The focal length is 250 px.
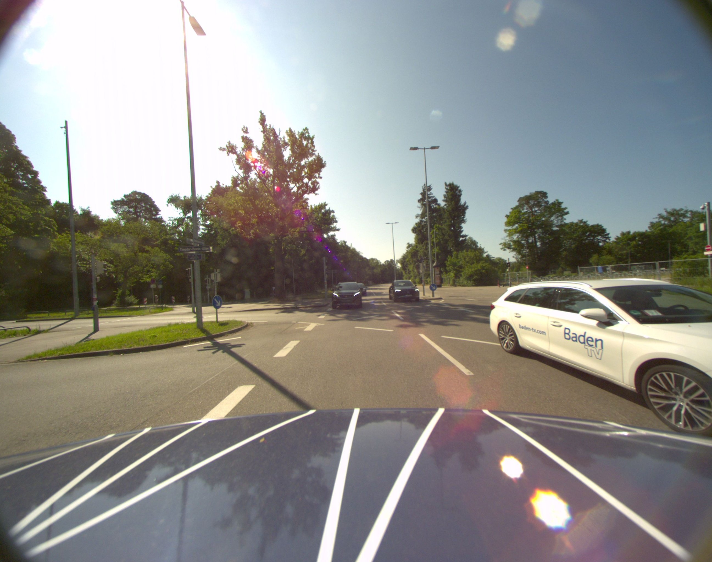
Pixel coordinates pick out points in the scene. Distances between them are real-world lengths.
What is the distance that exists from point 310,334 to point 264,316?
7.16 metres

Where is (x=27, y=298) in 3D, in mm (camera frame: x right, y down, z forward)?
(-34441, 1501, 26125)

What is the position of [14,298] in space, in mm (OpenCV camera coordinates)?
(-35273, 1534, 25759)

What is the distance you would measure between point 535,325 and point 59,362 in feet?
35.9

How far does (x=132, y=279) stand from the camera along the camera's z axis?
3155cm

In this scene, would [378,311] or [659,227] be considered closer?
[378,311]

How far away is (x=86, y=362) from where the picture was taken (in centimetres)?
648

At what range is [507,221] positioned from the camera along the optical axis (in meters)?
62.2

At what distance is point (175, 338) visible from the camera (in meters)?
8.15

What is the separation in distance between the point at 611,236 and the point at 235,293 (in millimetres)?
100817

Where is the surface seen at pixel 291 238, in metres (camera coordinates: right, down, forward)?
(-6.70, -4.54, 25.22)

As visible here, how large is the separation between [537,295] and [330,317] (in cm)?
923

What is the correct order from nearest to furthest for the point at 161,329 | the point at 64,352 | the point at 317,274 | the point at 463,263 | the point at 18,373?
the point at 18,373
the point at 64,352
the point at 161,329
the point at 463,263
the point at 317,274

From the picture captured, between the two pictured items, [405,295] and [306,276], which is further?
[306,276]

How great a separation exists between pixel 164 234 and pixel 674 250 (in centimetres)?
14096

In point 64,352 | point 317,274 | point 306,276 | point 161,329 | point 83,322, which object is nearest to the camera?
point 64,352

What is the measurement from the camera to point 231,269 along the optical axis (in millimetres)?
40124

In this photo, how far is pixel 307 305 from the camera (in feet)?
64.1

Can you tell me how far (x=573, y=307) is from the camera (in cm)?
382

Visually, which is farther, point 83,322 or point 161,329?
point 83,322

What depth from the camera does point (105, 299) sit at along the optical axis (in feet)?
125

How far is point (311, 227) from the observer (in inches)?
996

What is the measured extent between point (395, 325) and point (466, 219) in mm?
54658
